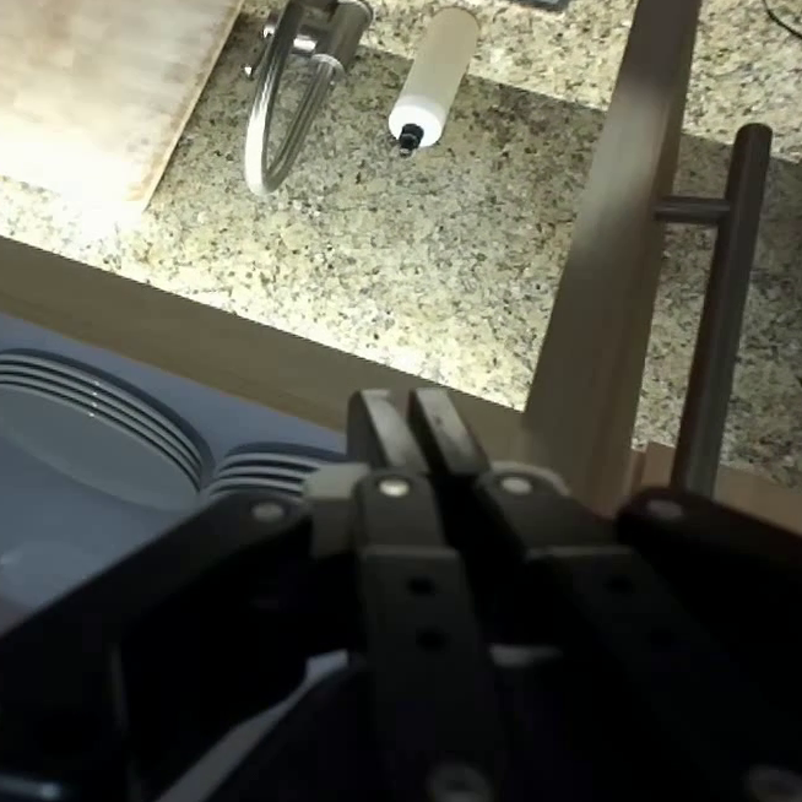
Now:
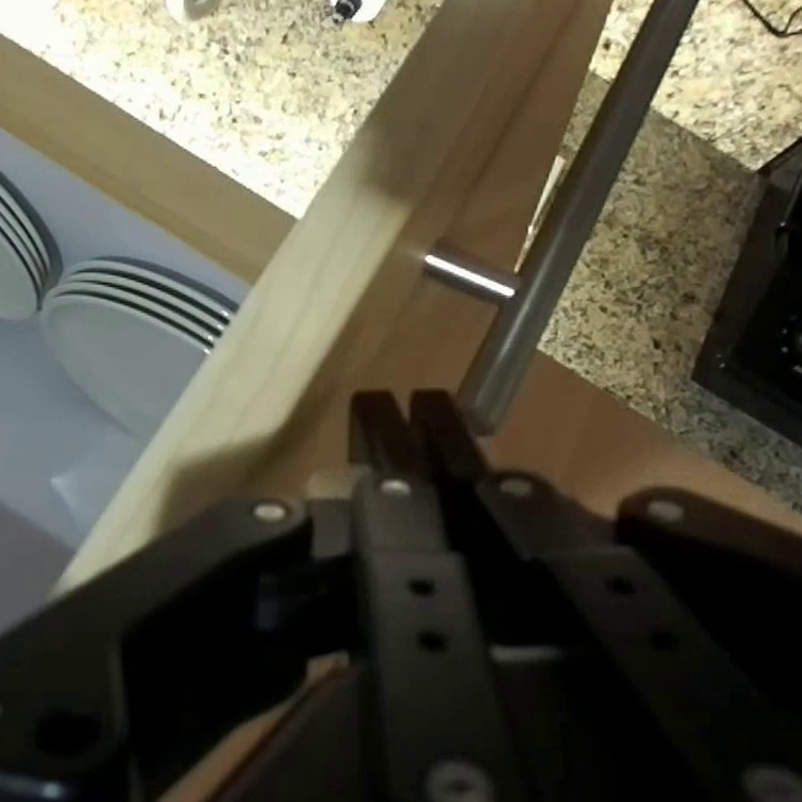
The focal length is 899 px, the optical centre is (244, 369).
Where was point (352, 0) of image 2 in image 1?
[414, 132]
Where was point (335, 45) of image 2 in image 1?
[407, 172]
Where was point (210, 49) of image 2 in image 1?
[293, 207]
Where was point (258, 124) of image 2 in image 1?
[353, 264]
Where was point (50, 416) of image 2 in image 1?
hidden
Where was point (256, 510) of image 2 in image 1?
on the gripper
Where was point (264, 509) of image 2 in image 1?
on the gripper
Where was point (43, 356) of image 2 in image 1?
hidden
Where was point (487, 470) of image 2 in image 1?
on the gripper
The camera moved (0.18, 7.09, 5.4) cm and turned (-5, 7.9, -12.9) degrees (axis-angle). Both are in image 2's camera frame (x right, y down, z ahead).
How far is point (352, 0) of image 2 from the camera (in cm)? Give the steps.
Same point in image 1: (414, 132)
Lens distortion: small
With the camera's turn undone = (414, 132) rotated by (5, -7.9, 12.9) degrees = (349, 83)
Parallax in y = 83 - 0 = 83 px
Pixels from centre = 83 - 369 = -286 px
Depth = (focal length × move down - pixels from centre × move ahead) / parallax = (899 × 7.09 - (-286) × 5.4) / 83 = (6373.91 - (-1544.4)) / 83 = 7918.31 / 83 = 95.4 cm
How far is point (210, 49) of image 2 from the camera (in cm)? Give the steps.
Same point in image 1: (293, 207)
Lens distortion: small
With the camera's turn undone = (293, 207) rotated by (5, -7.9, 12.9) degrees = (214, 127)
Parallax in y = 127 - 49 = 78 px
Pixels from centre = 127 - 369 = -242 px
Depth = (focal length × move down - pixels from centre × move ahead) / parallax = (899 × 7.09 - (-242) × 5.4) / 78 = (6373.91 - (-1306.8)) / 78 = 7680.71 / 78 = 98.5 cm
